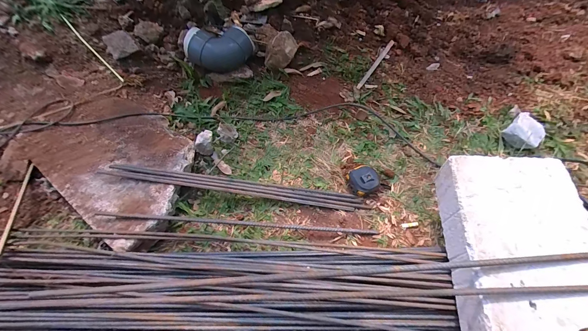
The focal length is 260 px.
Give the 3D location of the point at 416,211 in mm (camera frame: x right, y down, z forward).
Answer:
(318, 119, 675)

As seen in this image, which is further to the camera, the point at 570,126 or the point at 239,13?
the point at 239,13

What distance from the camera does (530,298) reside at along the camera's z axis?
0.391 metres

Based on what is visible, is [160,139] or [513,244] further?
[160,139]

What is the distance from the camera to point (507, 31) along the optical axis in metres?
1.139

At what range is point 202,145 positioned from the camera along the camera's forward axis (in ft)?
2.614

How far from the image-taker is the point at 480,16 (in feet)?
4.081

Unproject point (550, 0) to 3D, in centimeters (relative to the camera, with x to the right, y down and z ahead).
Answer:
(130.5, -83.8, 132.7)

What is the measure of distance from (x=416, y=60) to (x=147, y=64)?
3.614 feet

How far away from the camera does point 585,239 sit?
42.3cm

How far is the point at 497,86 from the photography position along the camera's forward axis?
0.917m

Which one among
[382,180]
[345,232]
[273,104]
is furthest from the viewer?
[273,104]

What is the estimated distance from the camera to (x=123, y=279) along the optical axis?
1.930ft

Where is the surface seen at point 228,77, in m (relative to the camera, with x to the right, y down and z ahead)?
(-0.260, -0.349, 1.037)

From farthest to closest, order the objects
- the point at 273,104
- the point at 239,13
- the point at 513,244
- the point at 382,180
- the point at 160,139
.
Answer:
the point at 239,13 > the point at 273,104 > the point at 160,139 > the point at 382,180 > the point at 513,244

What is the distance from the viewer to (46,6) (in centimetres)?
107.9

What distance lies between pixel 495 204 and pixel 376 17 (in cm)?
100.6

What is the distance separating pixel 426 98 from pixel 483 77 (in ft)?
0.812

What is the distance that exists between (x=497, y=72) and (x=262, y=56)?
914 mm

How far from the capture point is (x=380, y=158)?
2.569 feet

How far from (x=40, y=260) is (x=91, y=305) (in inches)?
6.86

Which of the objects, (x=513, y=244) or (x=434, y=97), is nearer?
(x=513, y=244)

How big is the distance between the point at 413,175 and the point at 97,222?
840mm
